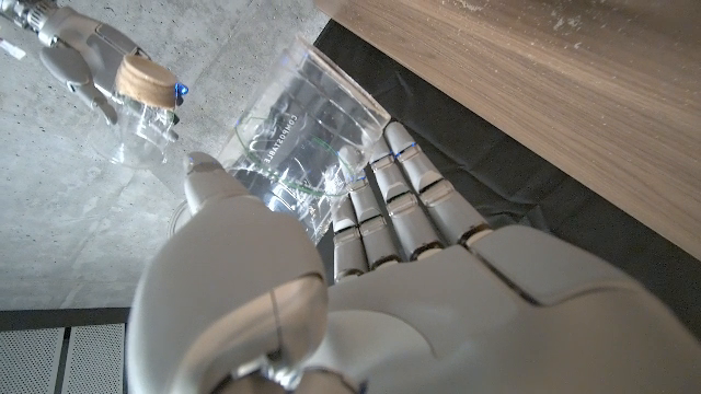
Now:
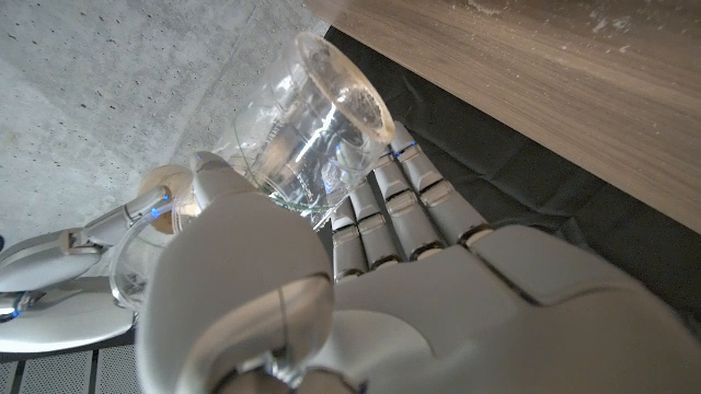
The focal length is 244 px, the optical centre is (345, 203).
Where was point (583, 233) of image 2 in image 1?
[545, 219]
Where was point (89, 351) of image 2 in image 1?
[60, 328]
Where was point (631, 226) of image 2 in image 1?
[585, 213]
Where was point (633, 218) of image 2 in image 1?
[588, 206]
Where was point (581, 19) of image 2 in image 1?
[544, 17]
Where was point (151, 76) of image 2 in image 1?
[148, 49]
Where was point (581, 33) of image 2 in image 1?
[545, 30]
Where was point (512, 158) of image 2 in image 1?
[489, 151]
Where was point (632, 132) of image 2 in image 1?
[586, 124]
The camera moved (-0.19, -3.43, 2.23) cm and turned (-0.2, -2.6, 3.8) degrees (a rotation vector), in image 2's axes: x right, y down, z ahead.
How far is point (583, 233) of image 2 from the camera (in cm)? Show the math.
Match in image 1: (545, 219)
Lens distortion: small
Corrected for the turn = (545, 219) rotated by (0.2, 2.6, -3.8) degrees = (565, 205)
Shift in y = 205 - 233 = -28 px
Pixels from centre = 205 - 203 = 2 px
Depth = (focal length · move down - pixels from centre · move ahead) / shift = (244 · (-3.43) - 2 · 2.23) / (-28) = (-836.92 - 4.46) / (-28) = -841.38 / (-28) = 30.0 cm
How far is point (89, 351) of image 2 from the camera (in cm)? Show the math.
Match in image 1: (60, 328)
Lens distortion: small, but non-square pixels can throw off triangulation
Depth by eye ≈ 107.1 cm
